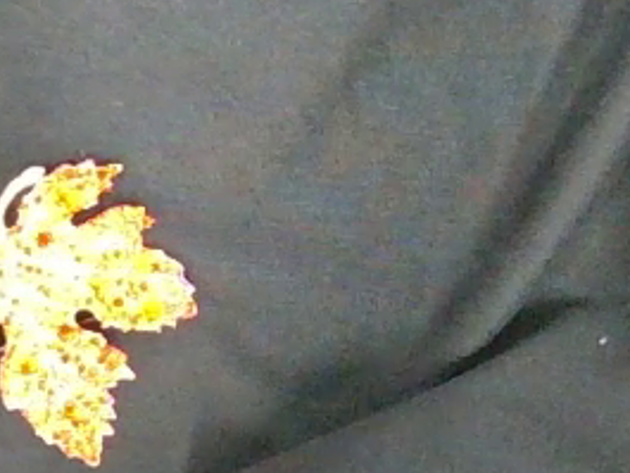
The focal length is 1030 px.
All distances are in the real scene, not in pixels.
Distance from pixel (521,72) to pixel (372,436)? 5.9 cm
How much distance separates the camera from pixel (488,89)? 16.8 cm
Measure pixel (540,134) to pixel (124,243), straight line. 6.5 cm
